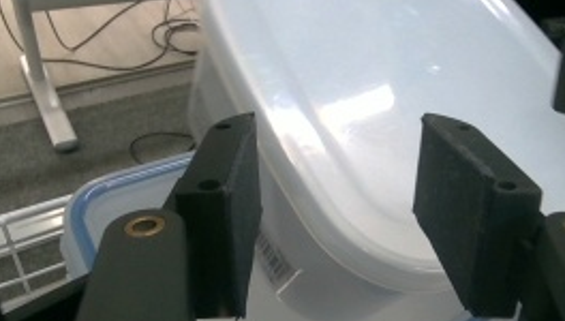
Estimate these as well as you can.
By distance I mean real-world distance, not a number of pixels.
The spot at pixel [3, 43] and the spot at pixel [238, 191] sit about 197.9 cm from each other.
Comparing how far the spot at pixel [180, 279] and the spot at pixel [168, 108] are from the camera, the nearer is the spot at pixel [180, 279].
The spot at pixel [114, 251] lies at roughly 7.0 cm from the camera.
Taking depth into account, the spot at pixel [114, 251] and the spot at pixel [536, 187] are 6.9 cm apart.
